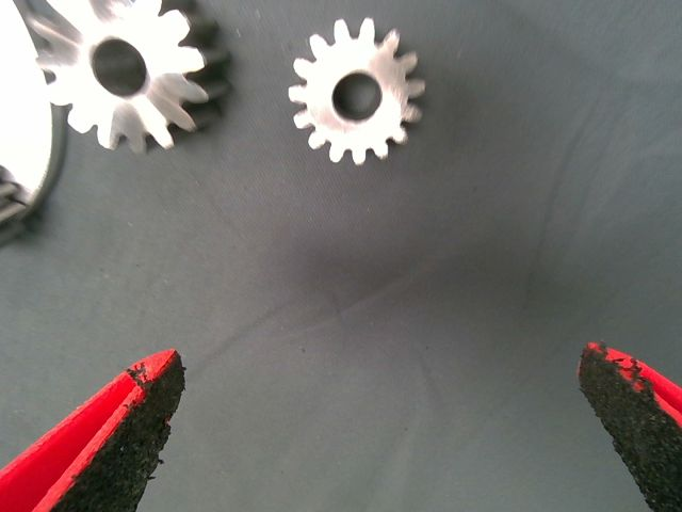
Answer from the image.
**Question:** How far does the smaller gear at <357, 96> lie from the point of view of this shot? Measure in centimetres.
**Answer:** approximately 13.9 centimetres

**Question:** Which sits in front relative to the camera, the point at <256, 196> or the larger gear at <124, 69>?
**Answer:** the larger gear at <124, 69>

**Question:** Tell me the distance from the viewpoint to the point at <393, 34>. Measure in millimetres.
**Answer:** approximately 119 millimetres

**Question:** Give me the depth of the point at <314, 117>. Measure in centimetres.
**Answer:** approximately 13.0 centimetres

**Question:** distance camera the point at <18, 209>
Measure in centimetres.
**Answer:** approximately 15.9 centimetres

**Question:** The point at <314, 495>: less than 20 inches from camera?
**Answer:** yes

